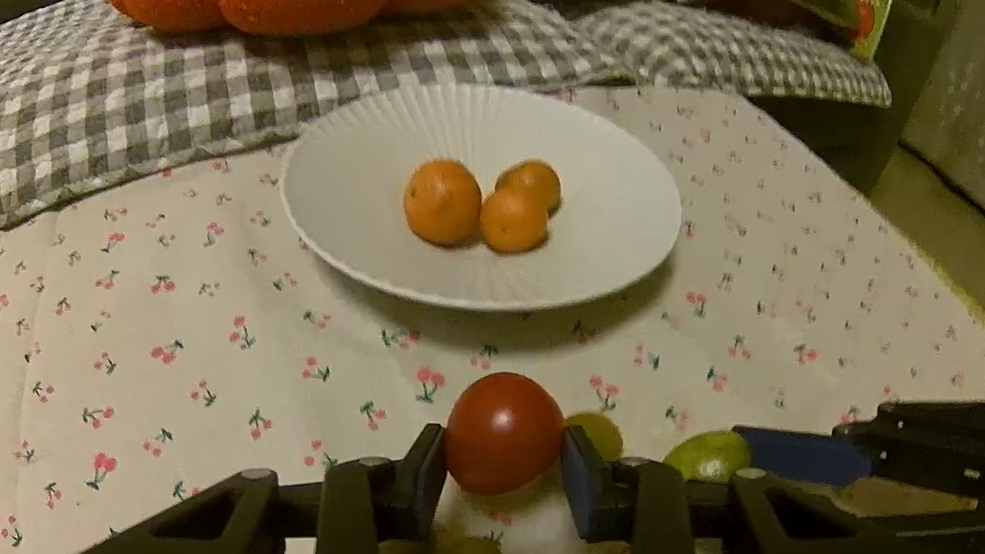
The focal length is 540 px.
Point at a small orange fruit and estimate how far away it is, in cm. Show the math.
Position in the image: (441, 197)
Edge pixels: (442, 159), (442, 245)
Size in the image = 245 - 159 = 86 px
Physical size ~ 4.4 cm
Distance from the camera = focal length * physical size / size in the image = 540 * 4.4 / 86 = 27.6 cm
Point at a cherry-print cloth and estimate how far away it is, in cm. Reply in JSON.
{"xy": [132, 347], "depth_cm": 21.4}
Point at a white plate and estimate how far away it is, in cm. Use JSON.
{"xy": [614, 227], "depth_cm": 28.4}
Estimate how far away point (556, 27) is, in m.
0.462
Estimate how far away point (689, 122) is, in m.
0.431
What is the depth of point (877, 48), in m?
0.676
